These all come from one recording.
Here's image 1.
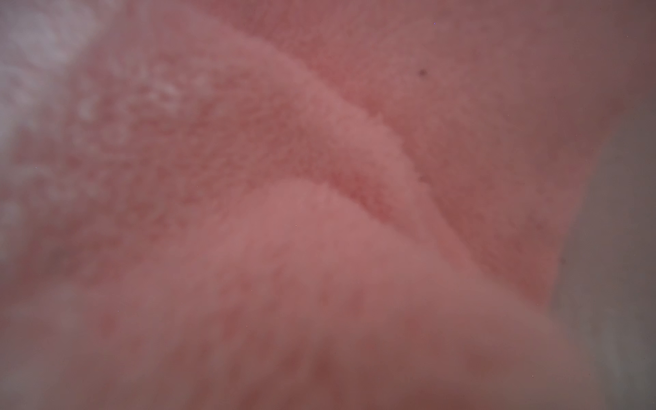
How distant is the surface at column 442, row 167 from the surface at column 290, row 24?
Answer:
0.06 metres
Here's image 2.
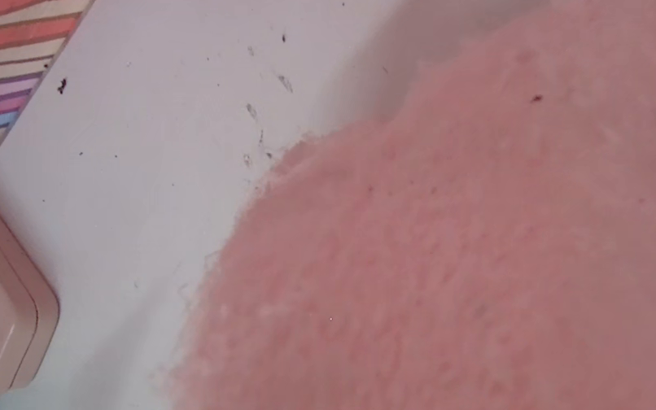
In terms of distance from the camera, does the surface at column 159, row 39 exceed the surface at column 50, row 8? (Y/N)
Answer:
N
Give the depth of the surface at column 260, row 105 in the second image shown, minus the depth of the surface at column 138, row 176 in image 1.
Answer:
0.22 metres
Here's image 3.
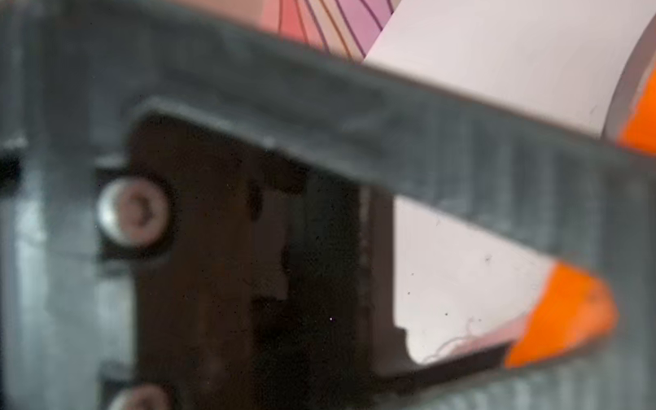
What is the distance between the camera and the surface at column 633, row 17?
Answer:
0.31 metres
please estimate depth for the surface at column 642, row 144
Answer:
0.05 metres
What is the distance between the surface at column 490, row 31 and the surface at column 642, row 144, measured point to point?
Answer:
0.39 metres
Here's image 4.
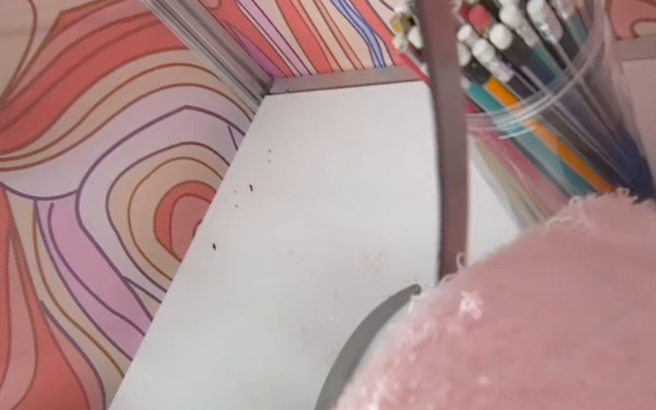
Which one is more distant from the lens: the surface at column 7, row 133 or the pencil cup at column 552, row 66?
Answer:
the surface at column 7, row 133
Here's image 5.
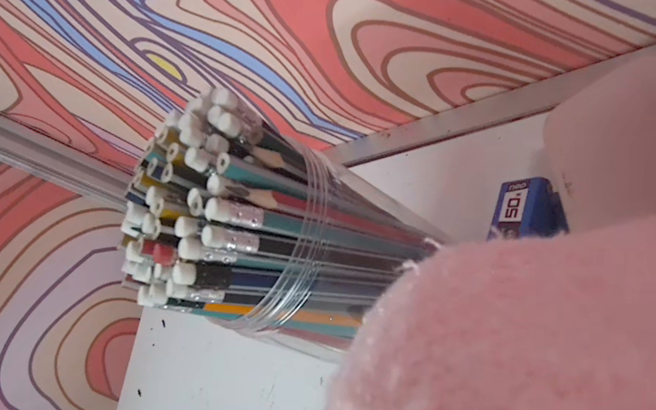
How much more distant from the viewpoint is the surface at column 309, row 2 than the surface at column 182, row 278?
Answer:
0.17 metres
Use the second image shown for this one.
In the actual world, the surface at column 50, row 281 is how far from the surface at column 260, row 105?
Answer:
0.20 metres
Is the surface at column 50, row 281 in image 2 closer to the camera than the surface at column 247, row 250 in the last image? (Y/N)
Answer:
N
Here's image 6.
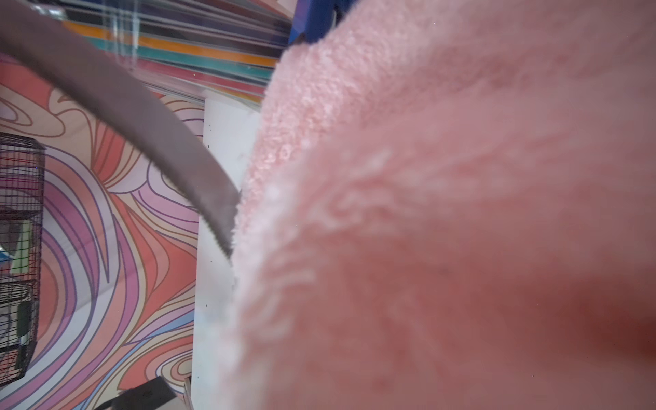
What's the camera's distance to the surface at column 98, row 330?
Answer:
0.53 metres
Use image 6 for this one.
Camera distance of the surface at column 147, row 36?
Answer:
0.14 metres
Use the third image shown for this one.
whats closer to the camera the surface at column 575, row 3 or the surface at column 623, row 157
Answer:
the surface at column 623, row 157
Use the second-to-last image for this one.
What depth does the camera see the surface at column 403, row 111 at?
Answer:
0.44 metres
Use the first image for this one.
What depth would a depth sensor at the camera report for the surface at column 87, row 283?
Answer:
0.07 metres
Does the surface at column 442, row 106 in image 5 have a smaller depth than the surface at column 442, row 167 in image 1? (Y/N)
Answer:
N
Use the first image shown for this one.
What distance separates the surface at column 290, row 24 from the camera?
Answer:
0.07 metres
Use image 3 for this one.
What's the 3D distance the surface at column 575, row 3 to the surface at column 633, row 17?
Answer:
0.05 metres
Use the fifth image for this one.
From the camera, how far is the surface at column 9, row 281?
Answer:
0.65 metres
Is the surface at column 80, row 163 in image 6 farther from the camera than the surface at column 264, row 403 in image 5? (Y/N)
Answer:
Y
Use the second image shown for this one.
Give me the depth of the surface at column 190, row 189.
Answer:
0.31 metres
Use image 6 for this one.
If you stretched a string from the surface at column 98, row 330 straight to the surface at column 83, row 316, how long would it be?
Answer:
0.04 metres
